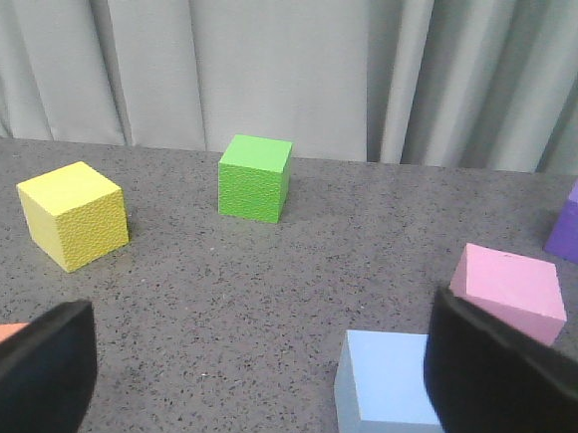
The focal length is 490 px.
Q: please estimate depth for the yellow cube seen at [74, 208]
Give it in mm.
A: Maybe 386 millimeters.
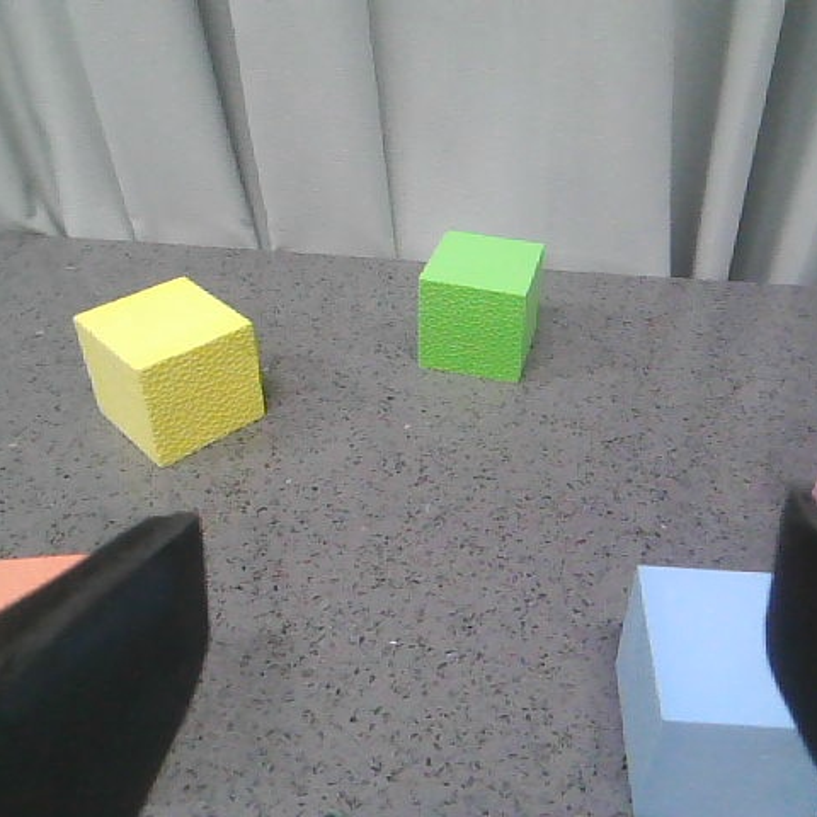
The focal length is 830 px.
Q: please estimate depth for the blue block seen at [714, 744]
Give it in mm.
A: Maybe 260 millimeters.
